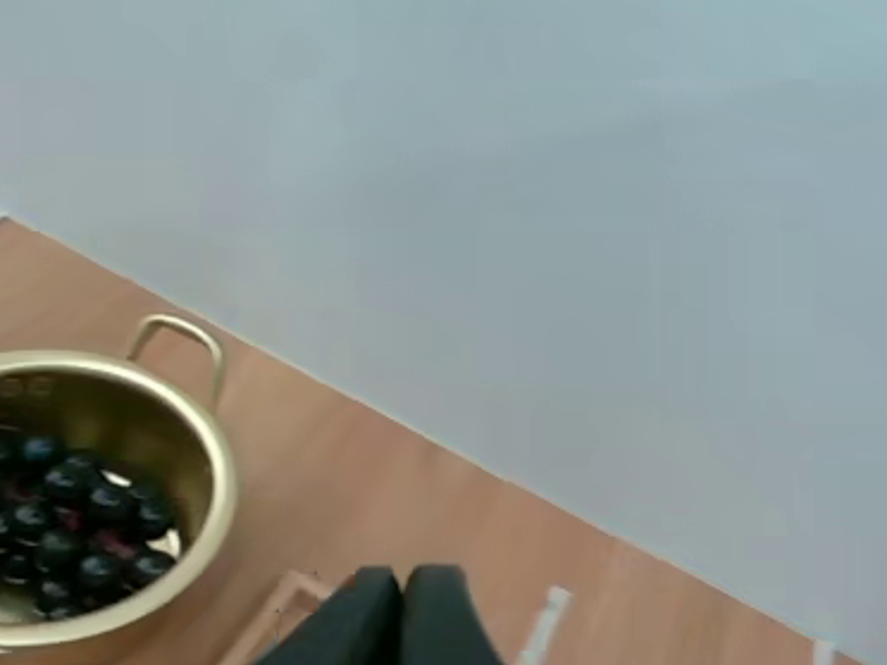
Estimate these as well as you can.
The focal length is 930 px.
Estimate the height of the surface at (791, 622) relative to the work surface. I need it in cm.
Measured up from the work surface, the surface at (791, 622) is at 0.0 cm.

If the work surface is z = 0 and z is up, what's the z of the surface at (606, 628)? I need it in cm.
The surface at (606, 628) is 0.0 cm above the work surface.

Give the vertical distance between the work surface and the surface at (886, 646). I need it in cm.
The surface at (886, 646) is 2.2 cm above the work surface.

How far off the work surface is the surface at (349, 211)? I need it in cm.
Relative to the work surface, the height of the surface at (349, 211) is 13.3 cm.

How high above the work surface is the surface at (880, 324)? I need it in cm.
Measured up from the work surface, the surface at (880, 324) is at 21.5 cm.

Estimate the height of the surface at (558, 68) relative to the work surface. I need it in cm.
The surface at (558, 68) is 26.3 cm above the work surface.

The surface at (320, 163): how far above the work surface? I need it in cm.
Measured up from the work surface, the surface at (320, 163) is at 15.4 cm.

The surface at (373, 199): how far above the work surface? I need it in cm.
The surface at (373, 199) is 14.8 cm above the work surface.

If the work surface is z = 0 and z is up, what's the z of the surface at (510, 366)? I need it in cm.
Measured up from the work surface, the surface at (510, 366) is at 8.4 cm.

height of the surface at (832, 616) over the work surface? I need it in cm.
The surface at (832, 616) is 2.4 cm above the work surface.

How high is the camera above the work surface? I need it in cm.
The lens's height over the work surface is 43.1 cm.

